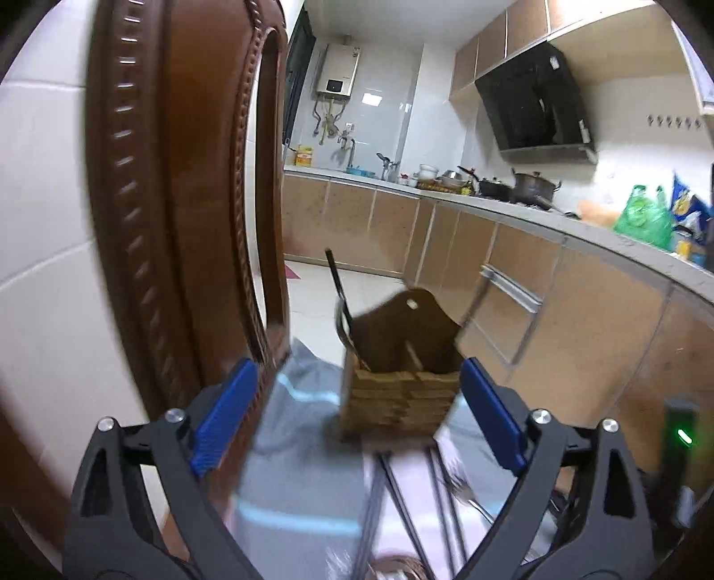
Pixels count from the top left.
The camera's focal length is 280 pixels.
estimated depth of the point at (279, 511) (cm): 20.2
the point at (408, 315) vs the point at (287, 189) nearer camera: point at (408, 315)
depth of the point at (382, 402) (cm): 28.8
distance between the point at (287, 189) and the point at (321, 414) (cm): 203.1
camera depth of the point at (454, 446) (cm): 31.4
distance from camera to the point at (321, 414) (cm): 35.2
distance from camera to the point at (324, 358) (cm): 116.2
